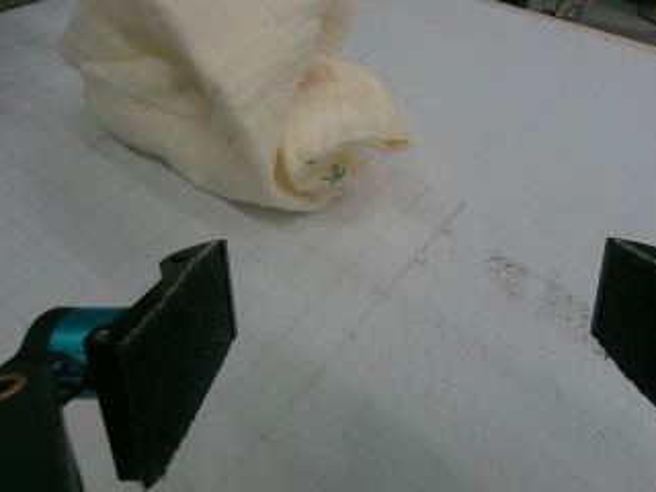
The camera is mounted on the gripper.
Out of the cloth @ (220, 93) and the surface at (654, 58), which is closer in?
The cloth @ (220, 93) is closer.
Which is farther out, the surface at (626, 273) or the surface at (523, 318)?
That's the surface at (523, 318).
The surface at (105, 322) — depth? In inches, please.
Around 2.9 inches.
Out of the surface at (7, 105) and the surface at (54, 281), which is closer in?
The surface at (54, 281), I think.
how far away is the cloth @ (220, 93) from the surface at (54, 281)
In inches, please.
I get 4.0 inches.
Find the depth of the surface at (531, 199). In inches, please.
8.6 inches from the camera.
